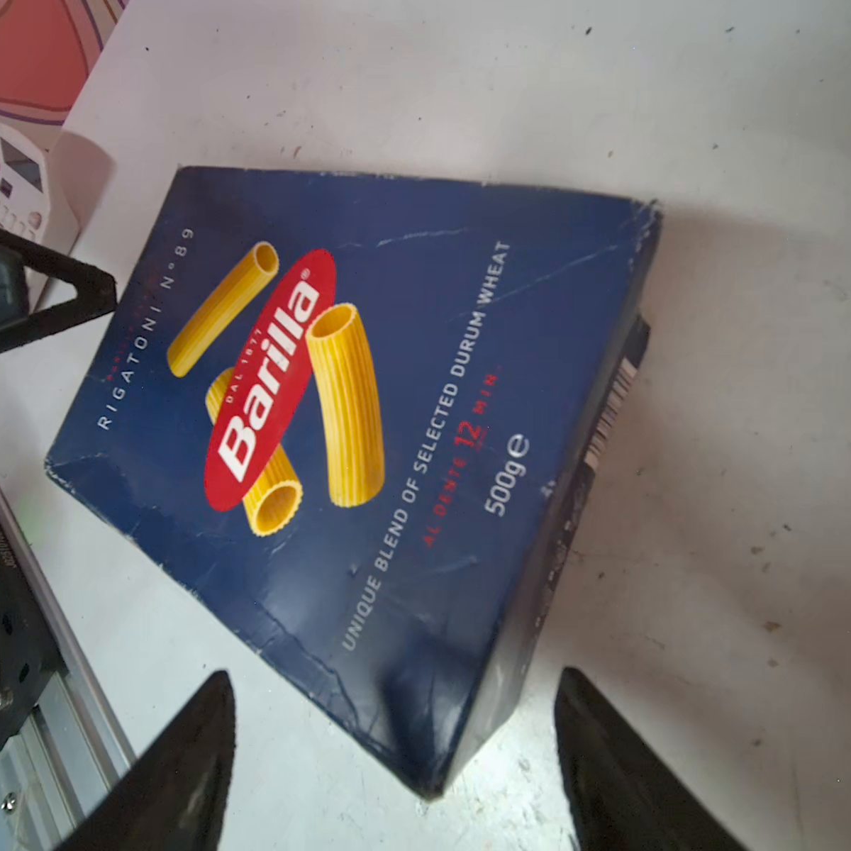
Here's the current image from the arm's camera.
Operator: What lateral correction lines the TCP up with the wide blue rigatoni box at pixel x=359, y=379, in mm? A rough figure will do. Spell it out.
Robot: left: six millimetres
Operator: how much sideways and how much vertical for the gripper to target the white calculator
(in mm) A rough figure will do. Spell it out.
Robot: left: two hundred seventy-four millimetres and up: sixty-one millimetres
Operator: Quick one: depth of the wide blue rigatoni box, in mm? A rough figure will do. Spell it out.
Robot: one hundred thirty-eight millimetres
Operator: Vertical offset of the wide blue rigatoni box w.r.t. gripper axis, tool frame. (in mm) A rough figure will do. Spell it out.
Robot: up: thirty-six millimetres
